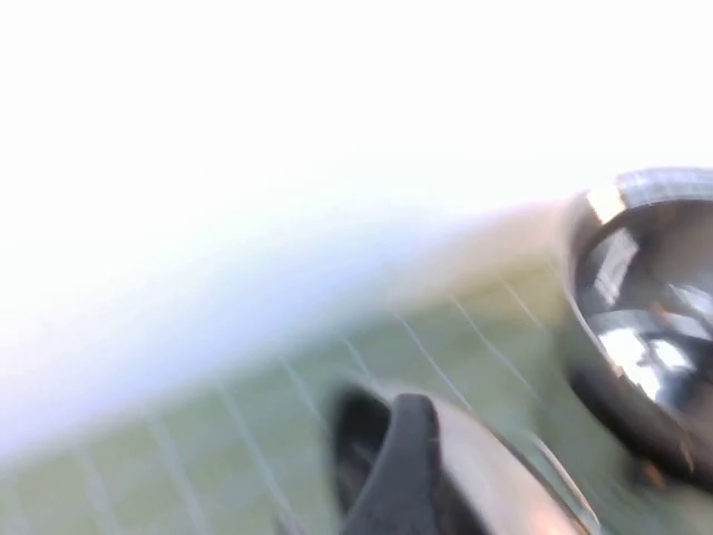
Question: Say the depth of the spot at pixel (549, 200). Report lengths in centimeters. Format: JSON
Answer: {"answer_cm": 58.9}

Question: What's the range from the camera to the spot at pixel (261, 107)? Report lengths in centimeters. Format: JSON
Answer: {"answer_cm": 38.1}

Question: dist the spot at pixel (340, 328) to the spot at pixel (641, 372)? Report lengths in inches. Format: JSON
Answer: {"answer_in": 9.0}

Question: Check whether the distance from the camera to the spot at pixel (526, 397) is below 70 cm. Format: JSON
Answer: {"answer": true}

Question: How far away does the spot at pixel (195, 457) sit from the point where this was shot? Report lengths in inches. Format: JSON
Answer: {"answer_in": 17.9}

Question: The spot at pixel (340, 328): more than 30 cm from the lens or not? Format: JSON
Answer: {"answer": true}

